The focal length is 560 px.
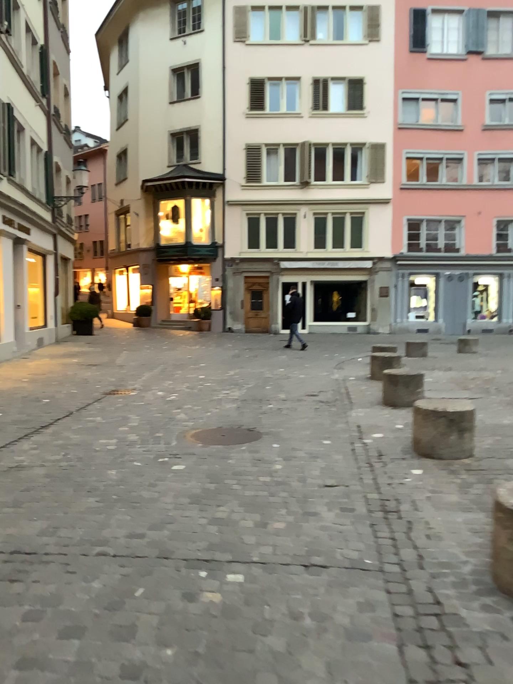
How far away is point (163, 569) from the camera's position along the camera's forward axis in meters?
2.69

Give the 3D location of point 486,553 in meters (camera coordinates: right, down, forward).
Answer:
(1.17, 1.11, 2.86)

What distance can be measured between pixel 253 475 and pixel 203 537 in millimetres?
1121

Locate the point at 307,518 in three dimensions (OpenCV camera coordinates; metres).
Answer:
(0.31, 1.09, 3.35)

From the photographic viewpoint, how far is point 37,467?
170 inches

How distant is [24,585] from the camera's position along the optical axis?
2533mm

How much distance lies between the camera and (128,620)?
2.26 metres

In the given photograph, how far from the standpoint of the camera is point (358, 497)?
146 inches

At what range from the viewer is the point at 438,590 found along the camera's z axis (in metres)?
2.53

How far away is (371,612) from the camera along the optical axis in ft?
7.75

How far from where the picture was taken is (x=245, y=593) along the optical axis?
8.16 ft

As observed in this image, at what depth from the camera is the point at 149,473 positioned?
13.7 ft

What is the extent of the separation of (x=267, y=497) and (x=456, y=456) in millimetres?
1764

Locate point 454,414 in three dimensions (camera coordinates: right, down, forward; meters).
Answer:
(1.66, 0.66, 4.71)

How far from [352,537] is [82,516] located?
1579 mm
